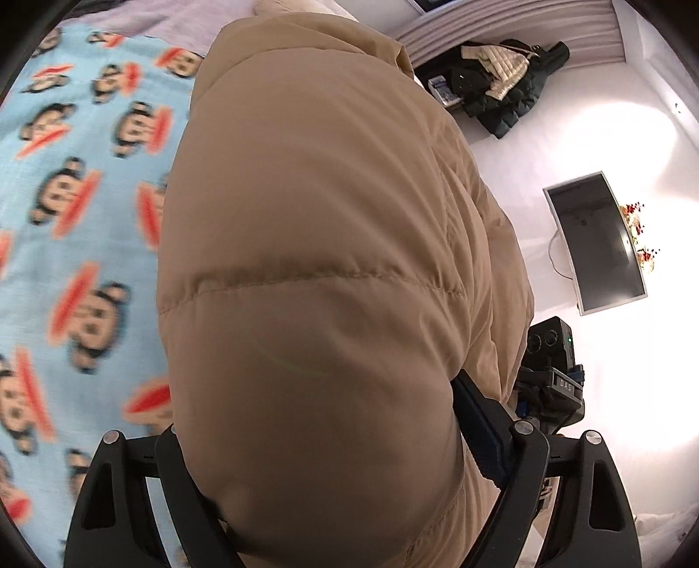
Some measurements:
[request] depth of the point at (510, 161)
Give it in m.
[reply] 1.35 metres
[request] Work out how far the point at (439, 95) is from the point at (520, 185). Give it in m.
[reply] 0.76 metres
[request] What's nearer the camera in this picture, the point at (439, 95) or the point at (568, 188)?
[reply] The point at (568, 188)
[request] What's the spatial distance between the point at (510, 161) and the point at (542, 121), in m?
[reply] 0.41 metres
[request] the camera and the point at (520, 185) less than 0.7 metres apart?
[reply] No
[request] distance from camera to the point at (541, 164), in m?
[reply] 1.21 metres
